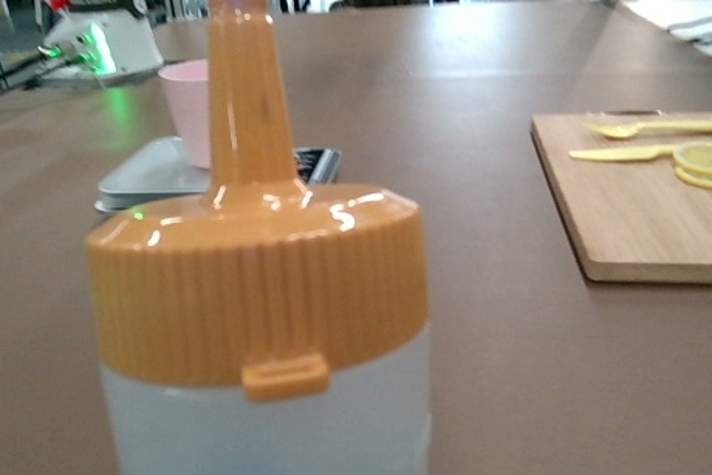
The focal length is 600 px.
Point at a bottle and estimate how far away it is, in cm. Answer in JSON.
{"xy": [260, 308], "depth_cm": 7.7}
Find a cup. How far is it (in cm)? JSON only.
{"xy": [186, 79], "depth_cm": 52.1}
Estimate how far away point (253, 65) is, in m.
0.10
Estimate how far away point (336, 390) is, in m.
0.08
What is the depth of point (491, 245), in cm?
46.1
